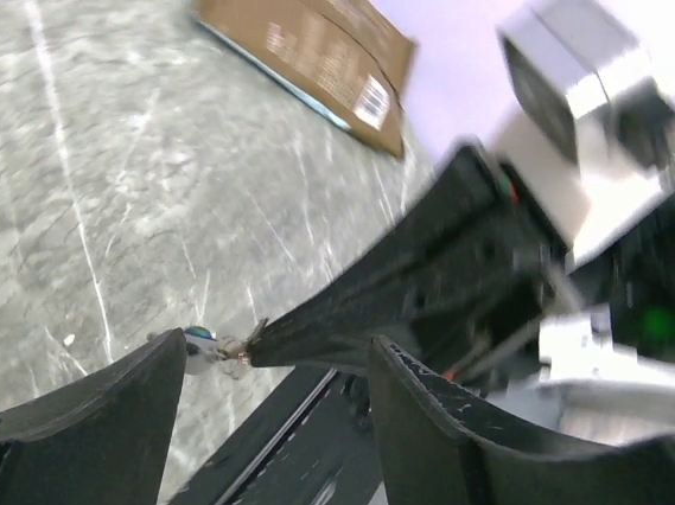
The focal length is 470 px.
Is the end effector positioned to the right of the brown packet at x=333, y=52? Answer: No
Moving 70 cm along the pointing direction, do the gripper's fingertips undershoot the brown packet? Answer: No
